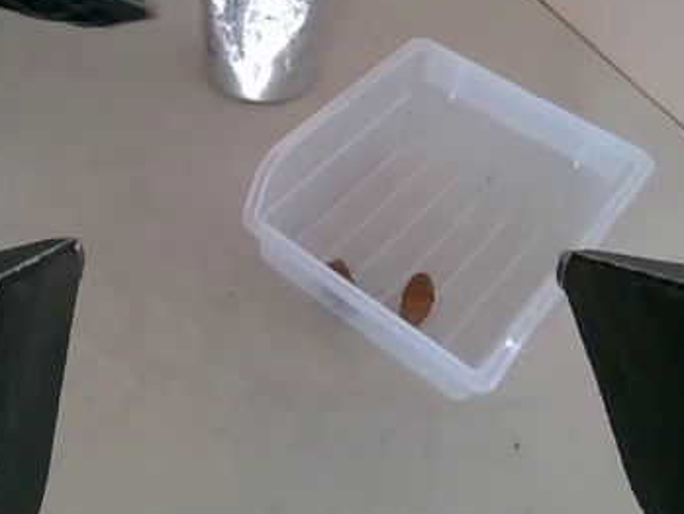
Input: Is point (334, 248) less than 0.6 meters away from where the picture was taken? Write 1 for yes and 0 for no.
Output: 1
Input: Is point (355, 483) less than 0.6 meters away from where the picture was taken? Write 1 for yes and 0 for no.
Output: 1
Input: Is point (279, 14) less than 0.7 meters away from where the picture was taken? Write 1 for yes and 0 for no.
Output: 1
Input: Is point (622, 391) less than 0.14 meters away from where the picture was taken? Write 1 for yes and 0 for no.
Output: 1
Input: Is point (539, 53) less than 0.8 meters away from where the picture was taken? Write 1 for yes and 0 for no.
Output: 1
